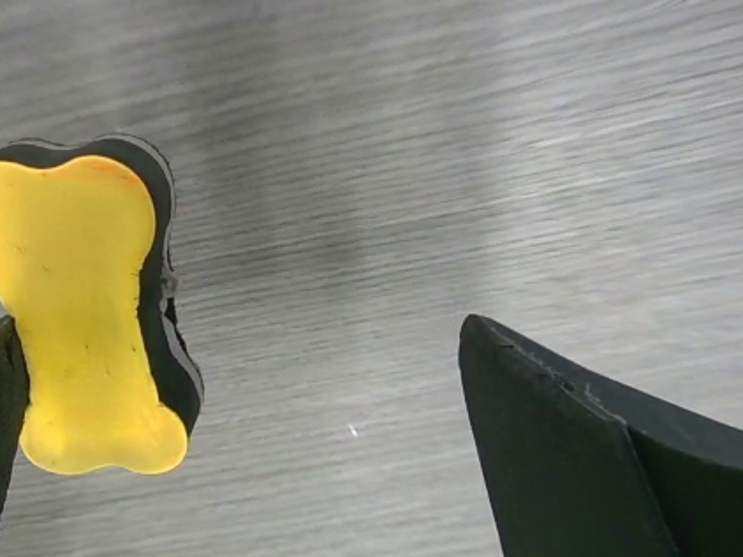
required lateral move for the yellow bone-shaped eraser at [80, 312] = left
